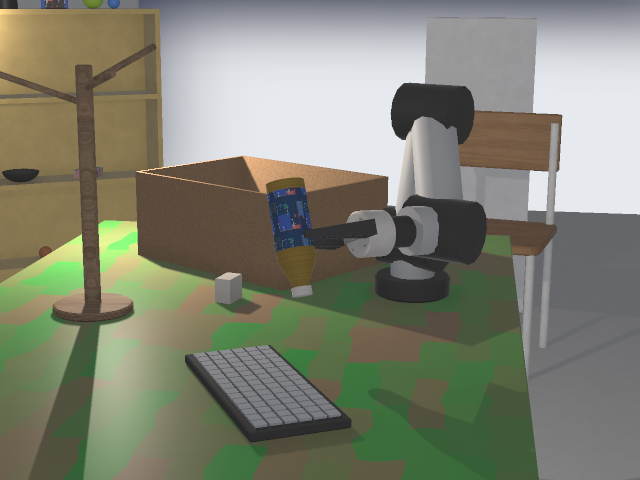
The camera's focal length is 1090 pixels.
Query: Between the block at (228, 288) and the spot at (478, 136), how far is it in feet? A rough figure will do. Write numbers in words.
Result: Seven feet.
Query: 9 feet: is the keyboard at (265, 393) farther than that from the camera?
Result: No.
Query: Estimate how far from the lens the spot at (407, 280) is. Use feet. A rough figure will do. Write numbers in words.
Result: Six feet.
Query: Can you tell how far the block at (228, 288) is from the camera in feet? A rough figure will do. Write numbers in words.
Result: Six feet.
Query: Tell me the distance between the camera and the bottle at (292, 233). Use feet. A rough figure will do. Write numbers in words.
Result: Five feet.
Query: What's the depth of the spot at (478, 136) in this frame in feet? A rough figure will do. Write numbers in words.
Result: Thirteen feet.
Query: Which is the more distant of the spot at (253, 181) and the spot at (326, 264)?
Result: The spot at (253, 181).
